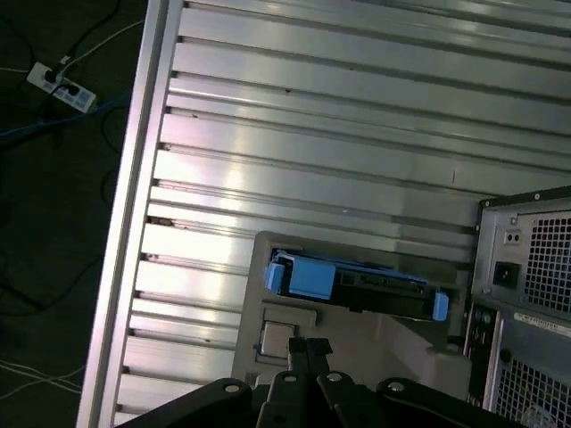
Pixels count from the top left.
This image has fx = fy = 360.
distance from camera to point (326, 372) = 128mm
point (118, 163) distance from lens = 1197mm
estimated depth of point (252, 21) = 390mm
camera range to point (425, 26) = 395mm
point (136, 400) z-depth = 368mm
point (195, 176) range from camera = 381mm
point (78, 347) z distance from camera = 1168mm
